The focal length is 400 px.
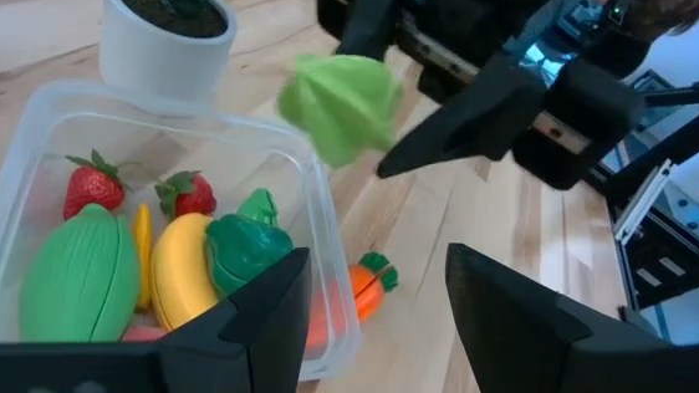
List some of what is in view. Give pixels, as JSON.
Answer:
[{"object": "tupperware", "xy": [174, 152]}]

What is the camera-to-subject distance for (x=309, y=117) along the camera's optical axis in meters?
0.16

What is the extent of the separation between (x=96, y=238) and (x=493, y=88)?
206 mm

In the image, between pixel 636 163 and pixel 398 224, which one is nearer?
pixel 398 224

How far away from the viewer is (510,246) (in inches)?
18.19

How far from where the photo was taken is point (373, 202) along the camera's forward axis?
0.39m

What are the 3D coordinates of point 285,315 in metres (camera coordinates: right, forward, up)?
(-0.012, 0.077, -0.023)

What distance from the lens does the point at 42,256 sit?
7.36 inches

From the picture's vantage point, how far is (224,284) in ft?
0.71

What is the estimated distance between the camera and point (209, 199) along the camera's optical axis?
26.8cm

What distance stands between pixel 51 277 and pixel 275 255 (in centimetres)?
10.4

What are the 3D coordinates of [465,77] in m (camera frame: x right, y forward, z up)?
(0.063, 0.218, 0.064)

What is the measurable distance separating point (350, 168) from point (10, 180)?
0.910ft

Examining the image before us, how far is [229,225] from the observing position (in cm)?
22.9

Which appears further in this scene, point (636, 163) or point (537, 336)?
point (636, 163)

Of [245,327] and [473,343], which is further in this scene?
[473,343]

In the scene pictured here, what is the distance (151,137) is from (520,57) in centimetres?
21.7

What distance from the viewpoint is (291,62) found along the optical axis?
46.9cm
